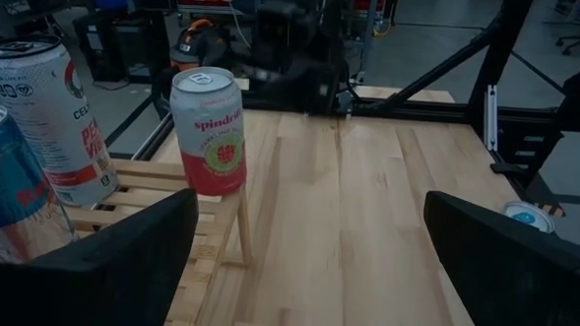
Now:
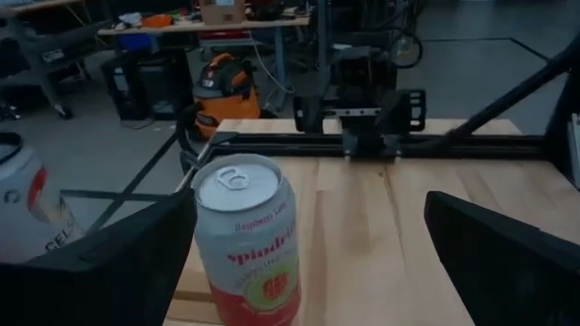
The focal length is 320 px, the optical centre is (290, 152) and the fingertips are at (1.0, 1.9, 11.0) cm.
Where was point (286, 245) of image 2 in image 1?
[233, 124]
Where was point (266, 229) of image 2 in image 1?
[220, 107]
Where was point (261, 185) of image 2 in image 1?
[218, 82]
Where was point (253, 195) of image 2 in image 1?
[213, 85]
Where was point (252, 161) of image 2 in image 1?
[214, 71]
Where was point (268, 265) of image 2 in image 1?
[221, 134]
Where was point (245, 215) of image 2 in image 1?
[207, 96]
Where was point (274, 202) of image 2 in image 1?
[226, 91]
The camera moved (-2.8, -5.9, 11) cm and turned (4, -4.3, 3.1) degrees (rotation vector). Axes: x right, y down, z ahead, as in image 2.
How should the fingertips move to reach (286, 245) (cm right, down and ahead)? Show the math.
Match in image 1: (233, 124)
Lens distortion: small
Without the rotation = (233, 124) rotated by (-4, 4.3, -3.1) degrees = (257, 149)
Shift in y = 149 - 245 = -96 px
Pixels from centre = 149 - 152 = -3 px
Depth = (focal length * move down - pixels from centre * move ahead) / shift = (320 * (-5.9) - (-3) * 11) / (-96) = (-1888 - (-33)) / (-96) = -1855 / (-96) = 19.3 cm
Right of the camera = (x - centre x) * depth / focal length = (286 - 290) * 19.3 / 320 = -0.2 cm
Down from the camera = (y - centre y) * depth / focal length = (245 - 152) * 19.3 / 320 = 5.6 cm
From the fingertips = (right, down, depth) - fingertips = (-0.2, 5.6, 19.3) - (1.0, 1.9, 11.0) = (-1.2, 3.7, 8.3) cm
Between the fingers? no
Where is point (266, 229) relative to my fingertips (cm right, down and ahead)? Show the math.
Match in image 1: (220, 107)
Lens distortion: small
Without the rotation = (220, 107) rotated by (-4, 4.3, -3.1) degrees = (244, 133)
Shift in y = 133 - 229 = -96 px
Pixels from centre = 133 - 152 = -19 px
Depth = (focal length * move down - pixels from centre * move ahead) / shift = (320 * (-5.9) - (-19) * 11) / (-96) = (-1888 - (-209)) / (-96) = -1679 / (-96) = 17.5 cm
Right of the camera = (x - centre x) * depth / focal length = (266 - 290) * 17.5 / 320 = -1.3 cm
Down from the camera = (y - centre y) * depth / focal length = (229 - 152) * 17.5 / 320 = 4.2 cm
From the fingertips = (right, down, depth) - fingertips = (-1.3, 4.2, 17.5) - (1.0, 1.9, 11.0) = (-2.3, 2.3, 6.5) cm
Between the fingers? no
